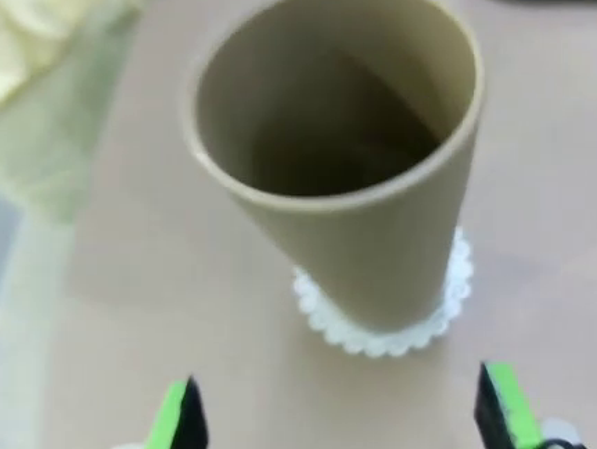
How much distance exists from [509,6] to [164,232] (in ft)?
0.998

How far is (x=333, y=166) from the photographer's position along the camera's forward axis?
226 millimetres

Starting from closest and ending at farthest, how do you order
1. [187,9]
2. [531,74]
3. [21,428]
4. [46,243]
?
[531,74] < [187,9] < [21,428] < [46,243]

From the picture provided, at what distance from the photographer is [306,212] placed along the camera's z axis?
0.124 metres

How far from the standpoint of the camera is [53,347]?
31.1cm

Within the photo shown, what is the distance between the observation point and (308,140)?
0.207 m

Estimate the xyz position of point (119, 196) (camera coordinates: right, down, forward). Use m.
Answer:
(-0.128, -0.020, 0.348)

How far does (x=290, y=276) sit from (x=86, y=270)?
0.147 meters

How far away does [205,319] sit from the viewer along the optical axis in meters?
0.291

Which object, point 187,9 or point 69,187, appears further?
point 69,187

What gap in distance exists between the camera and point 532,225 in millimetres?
267

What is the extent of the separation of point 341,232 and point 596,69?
0.279m

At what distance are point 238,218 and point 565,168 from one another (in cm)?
20.5

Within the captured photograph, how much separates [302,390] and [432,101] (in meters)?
0.163

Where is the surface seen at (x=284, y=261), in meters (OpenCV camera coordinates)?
(-0.008, 0.021, 0.295)

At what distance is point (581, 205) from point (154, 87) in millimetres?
323

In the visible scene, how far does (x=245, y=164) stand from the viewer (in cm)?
17.3

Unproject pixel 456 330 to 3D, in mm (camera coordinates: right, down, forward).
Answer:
(83, 56, 254)

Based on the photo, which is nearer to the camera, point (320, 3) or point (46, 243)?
point (320, 3)

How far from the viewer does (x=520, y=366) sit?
237 mm

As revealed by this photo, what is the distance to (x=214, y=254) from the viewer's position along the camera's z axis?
30.8cm

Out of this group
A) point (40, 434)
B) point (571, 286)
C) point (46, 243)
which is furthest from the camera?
point (46, 243)
